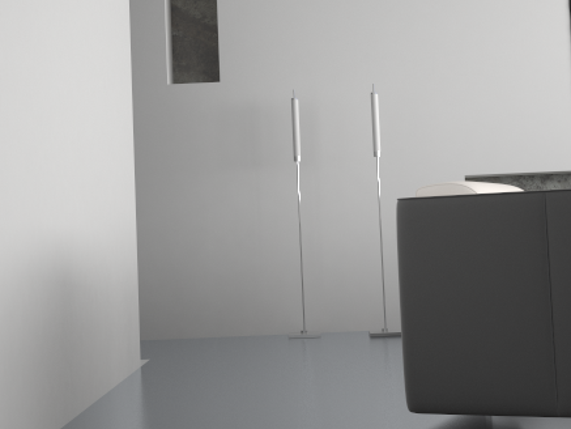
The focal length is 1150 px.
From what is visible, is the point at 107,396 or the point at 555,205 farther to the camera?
the point at 107,396

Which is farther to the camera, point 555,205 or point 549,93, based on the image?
point 549,93

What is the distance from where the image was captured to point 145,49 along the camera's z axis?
22.2 feet

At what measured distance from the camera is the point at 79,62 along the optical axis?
162 inches

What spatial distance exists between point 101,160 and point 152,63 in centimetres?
237

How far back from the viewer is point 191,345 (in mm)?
6238

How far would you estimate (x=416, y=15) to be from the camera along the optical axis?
6721mm

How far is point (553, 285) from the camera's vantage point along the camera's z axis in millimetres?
3124

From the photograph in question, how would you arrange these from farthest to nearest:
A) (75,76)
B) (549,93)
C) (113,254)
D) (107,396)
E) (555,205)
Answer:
(549,93) > (113,254) > (107,396) > (75,76) > (555,205)

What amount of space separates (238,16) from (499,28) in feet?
5.06

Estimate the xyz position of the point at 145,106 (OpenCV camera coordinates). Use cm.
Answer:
(-82, -64, 675)

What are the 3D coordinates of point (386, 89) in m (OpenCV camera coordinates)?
(0.59, -0.73, 6.72)

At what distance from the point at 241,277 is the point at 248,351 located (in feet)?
3.15

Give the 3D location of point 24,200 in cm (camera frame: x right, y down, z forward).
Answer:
(-74, -4, 326)

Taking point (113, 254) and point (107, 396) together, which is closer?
point (107, 396)

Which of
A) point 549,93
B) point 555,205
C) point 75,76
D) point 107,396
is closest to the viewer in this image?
point 555,205

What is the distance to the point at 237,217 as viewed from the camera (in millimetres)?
6724

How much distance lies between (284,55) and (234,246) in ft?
3.79

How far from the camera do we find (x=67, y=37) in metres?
3.91

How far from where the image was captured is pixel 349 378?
179 inches

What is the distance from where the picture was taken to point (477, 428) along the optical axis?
3.30 m

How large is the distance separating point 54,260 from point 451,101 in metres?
3.62

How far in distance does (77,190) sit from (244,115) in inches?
111
